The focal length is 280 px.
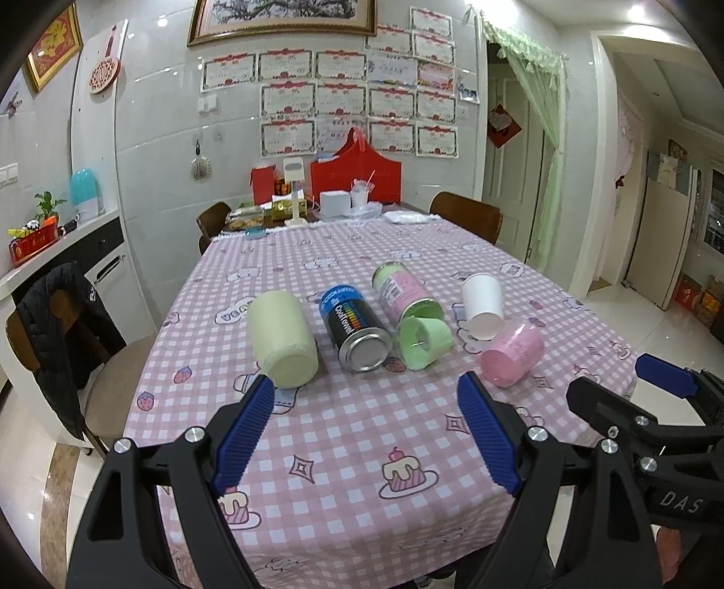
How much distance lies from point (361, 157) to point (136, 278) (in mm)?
1367

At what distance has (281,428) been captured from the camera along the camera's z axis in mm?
253

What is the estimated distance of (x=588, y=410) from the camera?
8.9 centimetres

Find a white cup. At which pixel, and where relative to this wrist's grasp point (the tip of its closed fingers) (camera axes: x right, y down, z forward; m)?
[483, 306], offset (0.166, -0.030, 0.233)

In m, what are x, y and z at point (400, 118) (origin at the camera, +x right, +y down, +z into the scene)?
(0.191, -0.988, 1.245)

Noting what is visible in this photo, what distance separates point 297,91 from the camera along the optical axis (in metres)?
1.04

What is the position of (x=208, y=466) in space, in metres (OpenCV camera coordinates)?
(-0.045, 0.047, 0.061)

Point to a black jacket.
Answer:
(45, 332)

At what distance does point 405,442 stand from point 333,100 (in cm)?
144.5

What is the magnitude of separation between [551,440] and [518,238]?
2.62m

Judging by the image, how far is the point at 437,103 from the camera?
1.24 m

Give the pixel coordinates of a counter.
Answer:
(68, 241)

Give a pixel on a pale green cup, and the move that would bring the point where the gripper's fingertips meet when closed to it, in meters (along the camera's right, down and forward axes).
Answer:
(283, 345), offset (-0.082, 0.008, 0.143)

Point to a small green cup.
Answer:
[423,342]

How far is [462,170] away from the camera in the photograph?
59.01 inches

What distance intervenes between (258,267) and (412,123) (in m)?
1.23

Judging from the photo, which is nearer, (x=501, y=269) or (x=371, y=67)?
(x=501, y=269)

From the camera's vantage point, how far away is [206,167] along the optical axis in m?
1.09

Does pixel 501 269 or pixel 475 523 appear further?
pixel 501 269

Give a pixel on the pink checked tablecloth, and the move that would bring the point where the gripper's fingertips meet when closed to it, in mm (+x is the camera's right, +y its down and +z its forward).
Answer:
(353, 435), offset (-10, 95, 121)

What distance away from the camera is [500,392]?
11.50 inches

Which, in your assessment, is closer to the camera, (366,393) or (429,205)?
(366,393)

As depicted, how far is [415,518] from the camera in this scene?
17.4cm
